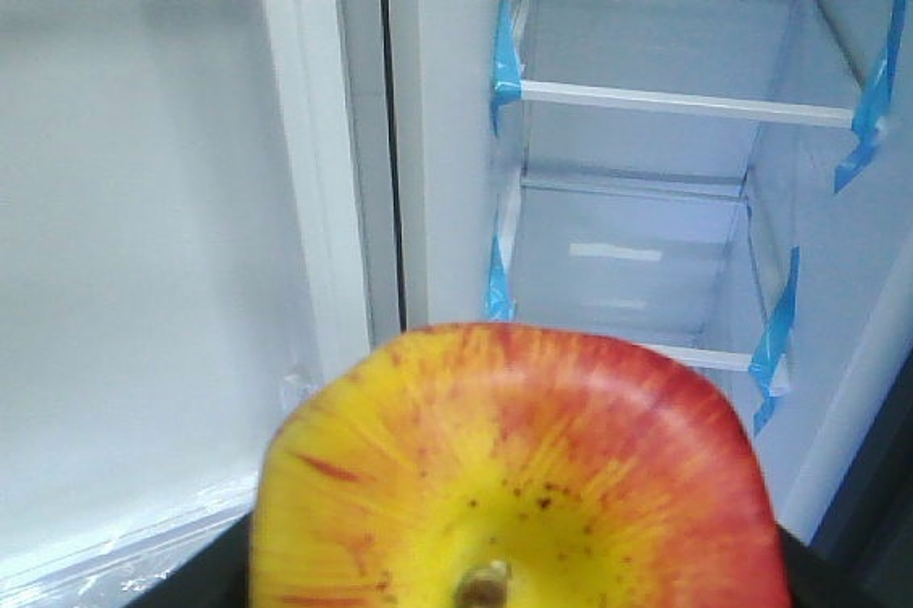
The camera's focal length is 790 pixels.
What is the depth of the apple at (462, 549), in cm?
8.4
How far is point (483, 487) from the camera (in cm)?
8.4
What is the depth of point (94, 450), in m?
0.46
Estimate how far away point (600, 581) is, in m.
0.08
